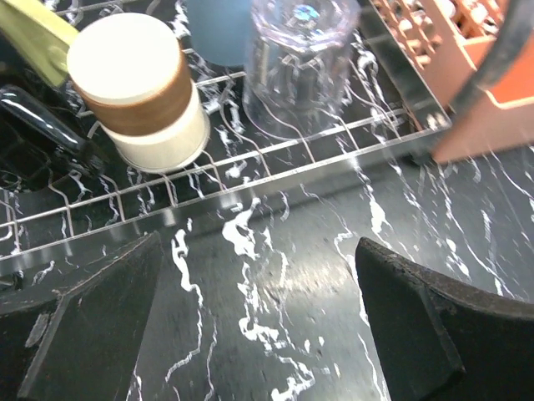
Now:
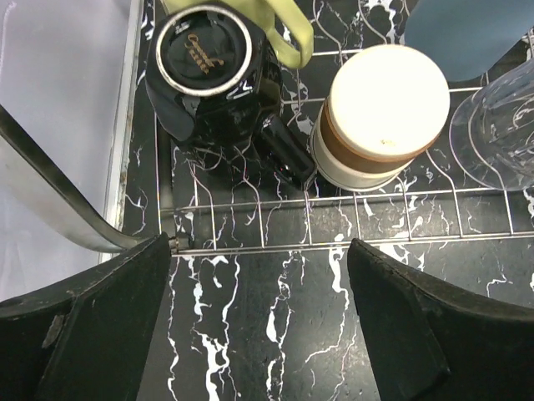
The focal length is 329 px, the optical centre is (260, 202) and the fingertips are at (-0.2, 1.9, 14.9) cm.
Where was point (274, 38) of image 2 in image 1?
[58, 53]
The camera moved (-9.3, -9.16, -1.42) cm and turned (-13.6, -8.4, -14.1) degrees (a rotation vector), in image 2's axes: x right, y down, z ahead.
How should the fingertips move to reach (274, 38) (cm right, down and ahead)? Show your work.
Match in image 1: (58, 53)
Lens distortion: small
With the camera's turn undone = (58, 53) rotated by (13.6, 8.4, 14.1) degrees = (147, -84)
Shift in x = 147 - 274 = -127 px
Pixels from centre = 147 - 260 = -113 px
Depth = (focal length × move right - pixels from centre × move ahead) / shift = (329 × (-9.3) - (-113) × (-1.42)) / (-127) = (-3059.7 - 160.46) / (-127) = -3220.16 / (-127) = 25.4 cm
Right of the camera = (x - centre x) × depth / focal length = (274 - 260) × 25.4 / 329 = 1.1 cm
Down from the camera = (y - centre y) × depth / focal length = (38 - 202) × 25.4 / 329 = -12.7 cm
From the fingertips = (right, down, depth) - fingertips = (1.1, -12.7, 25.4) - (-0.2, 1.9, 14.9) = (1.3, -14.6, 10.5) cm
Would the fingertips close on that exact spot? no
